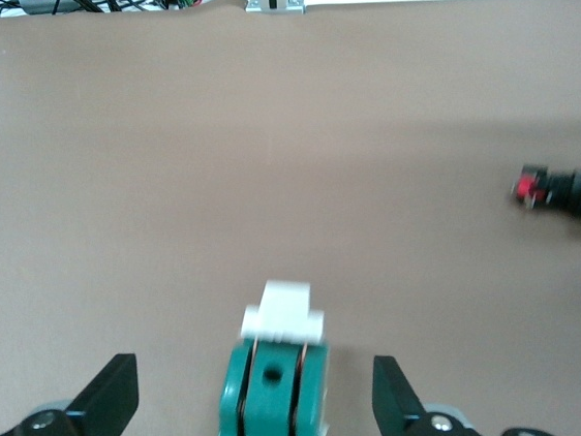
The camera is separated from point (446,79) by 16.3 inches.
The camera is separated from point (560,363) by 8.4 inches.
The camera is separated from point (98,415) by 4.6 inches.
